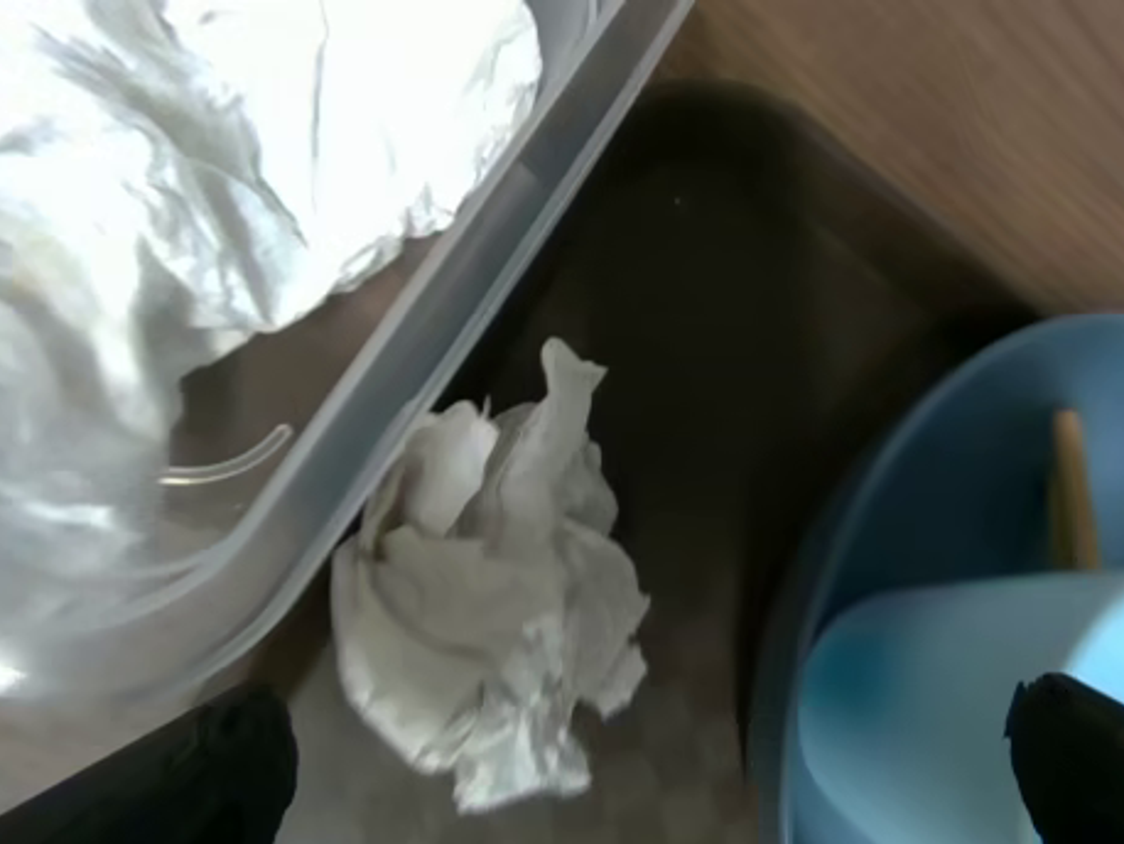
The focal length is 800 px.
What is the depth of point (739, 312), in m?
0.204
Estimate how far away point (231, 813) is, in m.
0.083
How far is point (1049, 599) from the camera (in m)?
0.136
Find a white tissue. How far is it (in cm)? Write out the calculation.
Location: (484, 590)
Endpoints: (449, 409), (523, 795)
Apparent size = √((523 − 449)² + (795 − 409)²) = 393 px
Real size ≈ 7.0 cm
Depth = focal length × real size / apparent size = 800 × 7.0 / 393 = 14.2 cm
